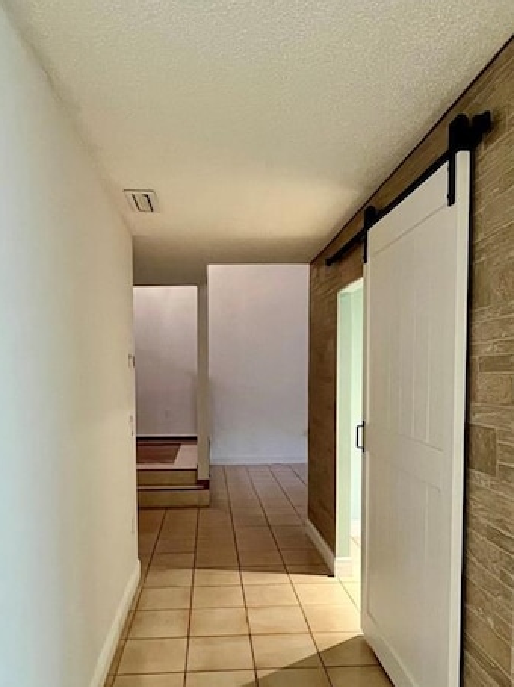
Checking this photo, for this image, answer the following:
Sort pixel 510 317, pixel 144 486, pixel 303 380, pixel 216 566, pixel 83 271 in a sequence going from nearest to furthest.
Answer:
pixel 510 317 < pixel 83 271 < pixel 216 566 < pixel 144 486 < pixel 303 380

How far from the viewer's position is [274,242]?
13.8 ft

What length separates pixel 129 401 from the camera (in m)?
3.58

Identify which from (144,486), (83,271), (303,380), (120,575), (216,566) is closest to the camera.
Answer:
(83,271)

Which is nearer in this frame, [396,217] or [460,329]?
[460,329]

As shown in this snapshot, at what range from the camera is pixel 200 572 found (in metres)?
3.85

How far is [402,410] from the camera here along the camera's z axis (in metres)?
2.42

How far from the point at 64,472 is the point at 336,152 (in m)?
1.68

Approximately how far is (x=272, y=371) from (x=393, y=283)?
6066 millimetres

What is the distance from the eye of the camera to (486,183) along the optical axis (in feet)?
6.09

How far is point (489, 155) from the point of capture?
184cm

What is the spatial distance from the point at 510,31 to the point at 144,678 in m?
2.72

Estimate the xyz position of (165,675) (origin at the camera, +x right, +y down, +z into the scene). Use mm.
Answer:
(-416, 1510, 2479)

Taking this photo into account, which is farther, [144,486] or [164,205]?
[144,486]

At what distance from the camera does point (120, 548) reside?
119 inches

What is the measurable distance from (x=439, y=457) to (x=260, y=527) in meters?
3.29

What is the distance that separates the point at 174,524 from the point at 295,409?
376 centimetres

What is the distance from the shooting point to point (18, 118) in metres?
1.56

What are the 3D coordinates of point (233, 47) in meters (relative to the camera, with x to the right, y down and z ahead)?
(-0.07, -0.80, 1.69)

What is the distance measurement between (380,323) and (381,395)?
0.34 m

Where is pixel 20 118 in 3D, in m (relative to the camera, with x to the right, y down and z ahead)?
(-0.63, -0.58, 1.58)

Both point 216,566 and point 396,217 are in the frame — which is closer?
point 396,217

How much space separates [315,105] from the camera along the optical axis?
6.77 ft
